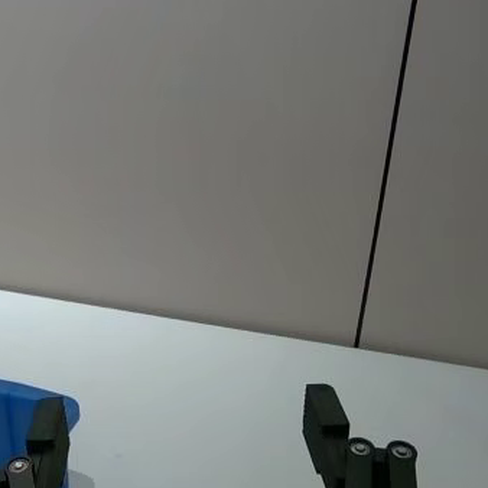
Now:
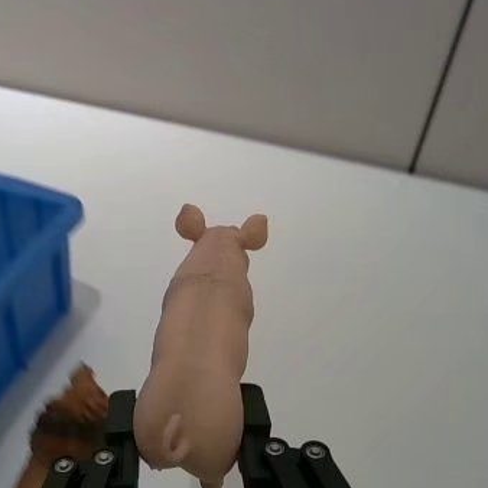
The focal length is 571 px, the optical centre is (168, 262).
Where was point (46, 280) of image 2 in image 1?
hidden
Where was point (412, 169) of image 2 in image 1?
[356, 344]
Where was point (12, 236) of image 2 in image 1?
[15, 434]
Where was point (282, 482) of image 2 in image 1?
on the gripper
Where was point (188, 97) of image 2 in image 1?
[160, 291]
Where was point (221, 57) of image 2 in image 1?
[186, 258]
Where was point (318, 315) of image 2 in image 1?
out of view
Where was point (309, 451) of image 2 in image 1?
on the gripper
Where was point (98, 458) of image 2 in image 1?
out of view
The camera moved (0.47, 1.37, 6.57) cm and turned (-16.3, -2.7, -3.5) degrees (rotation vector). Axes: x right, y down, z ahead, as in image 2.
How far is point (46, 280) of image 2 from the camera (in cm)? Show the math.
In image 1: hidden, so can't triangulate
Estimated depth: about 31.1 cm
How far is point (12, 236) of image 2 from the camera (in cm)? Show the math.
In image 1: (15, 434)
Lens distortion: small
Without the rotation = (15, 434) rotated by (16.3, 2.7, 3.5) degrees = (44, 257)
Shift in x = 44 - 12 = 32 px
Pixels from centre = 44 - 168 = -124 px
Depth = (focal length * move right - pixels from centre * move ahead) / shift = (571 * 0.47 - (-124) * 6.57) / 32 = (268.37 - (-814.68)) / 32 = 1083.05 / 32 = 33.8 cm
